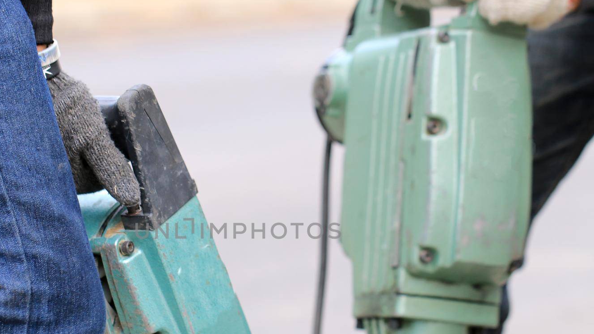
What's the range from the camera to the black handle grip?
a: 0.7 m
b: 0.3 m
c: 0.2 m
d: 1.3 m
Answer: d: 1.3 m
